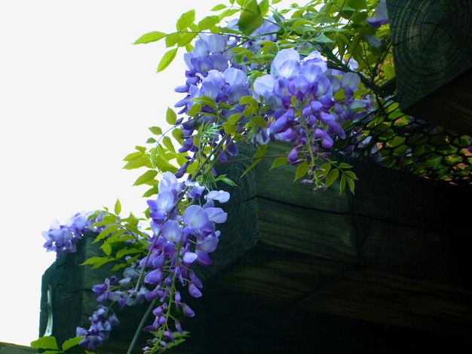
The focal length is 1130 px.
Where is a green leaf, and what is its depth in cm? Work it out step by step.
Location: (150, 38)
Endpoints: (133, 43), (166, 33)
Apparent size = √((166 − 133)² + (43 − 33)²) = 34 px
Physical size ≈ 4.5 cm
Distance from the camera = focal length × physical size ÷ apparent size = 1130 × 4.5 ÷ 34 = 149.6 cm
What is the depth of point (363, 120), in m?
1.533
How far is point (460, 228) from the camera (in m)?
1.548
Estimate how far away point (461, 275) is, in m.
1.519
